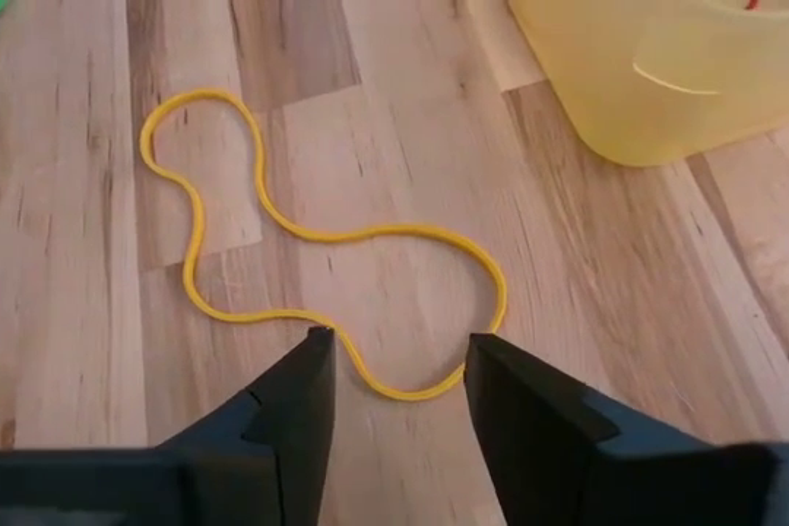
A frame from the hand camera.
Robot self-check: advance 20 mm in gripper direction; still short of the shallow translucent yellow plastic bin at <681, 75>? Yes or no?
No.
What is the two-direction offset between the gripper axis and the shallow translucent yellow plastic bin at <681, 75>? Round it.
0.05 m right, 0.06 m up.
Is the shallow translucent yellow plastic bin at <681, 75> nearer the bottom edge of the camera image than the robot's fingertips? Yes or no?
No.
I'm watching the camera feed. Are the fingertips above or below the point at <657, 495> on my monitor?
Above.
